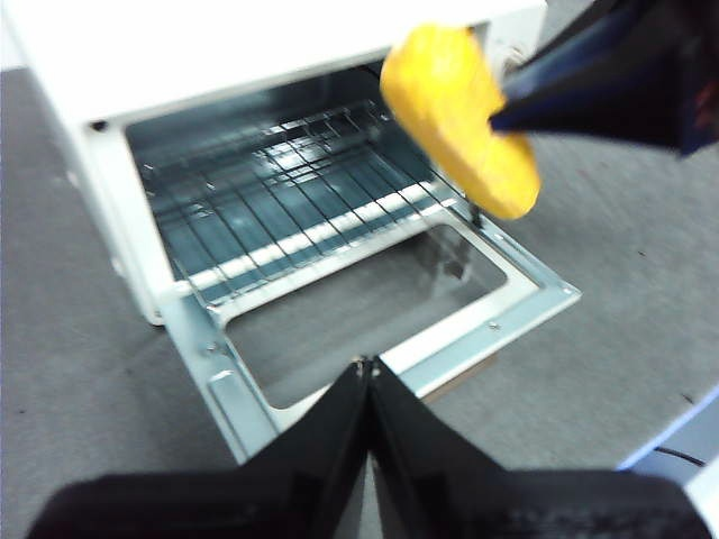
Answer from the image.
Estimate the distance between the camera and point (x=655, y=354). Report lengths in cm.
Answer:
Approximately 42.9 cm
Range to point (x=149, y=253)? Report lengths in cm.
Answer:
Approximately 33.5 cm
Could you check if point (x=193, y=209) is closer to the camera than 30 cm?
Answer:
No
